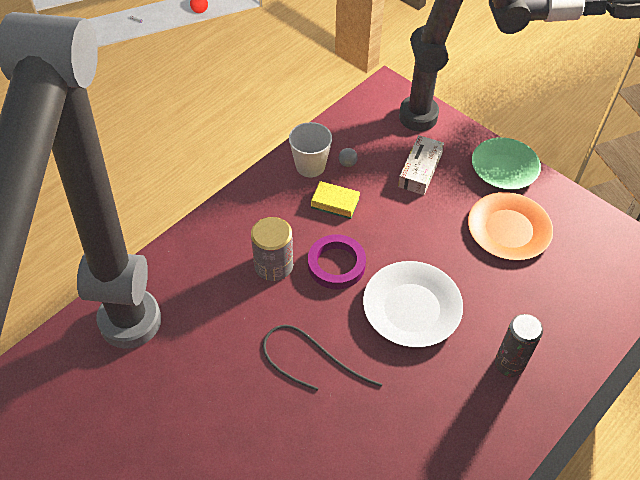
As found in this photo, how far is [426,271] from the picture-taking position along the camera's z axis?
141.0 centimetres

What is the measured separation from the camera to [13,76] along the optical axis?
2.897 ft

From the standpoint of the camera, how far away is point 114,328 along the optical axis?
4.312 feet

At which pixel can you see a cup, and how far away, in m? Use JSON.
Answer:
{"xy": [310, 142], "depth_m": 1.570}

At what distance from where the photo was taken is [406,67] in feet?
9.337

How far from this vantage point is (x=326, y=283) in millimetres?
1395

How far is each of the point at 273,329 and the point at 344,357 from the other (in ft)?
0.449

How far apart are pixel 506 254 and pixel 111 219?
2.433 ft

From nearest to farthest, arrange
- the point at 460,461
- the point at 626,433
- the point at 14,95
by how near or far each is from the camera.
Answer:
the point at 14,95, the point at 460,461, the point at 626,433

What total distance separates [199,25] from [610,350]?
7.167 ft

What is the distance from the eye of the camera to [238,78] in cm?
280.4

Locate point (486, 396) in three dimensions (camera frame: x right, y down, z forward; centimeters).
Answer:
(28.4, 26.7, 128.3)

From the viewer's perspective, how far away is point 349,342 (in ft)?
4.401

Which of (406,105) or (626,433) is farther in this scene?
(626,433)

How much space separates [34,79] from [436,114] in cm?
95.5

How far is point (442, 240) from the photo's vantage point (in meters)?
1.473

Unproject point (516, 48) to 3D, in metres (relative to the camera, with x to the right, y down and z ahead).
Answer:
(0.760, -0.741, 2.914)

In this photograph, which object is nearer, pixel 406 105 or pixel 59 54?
pixel 59 54
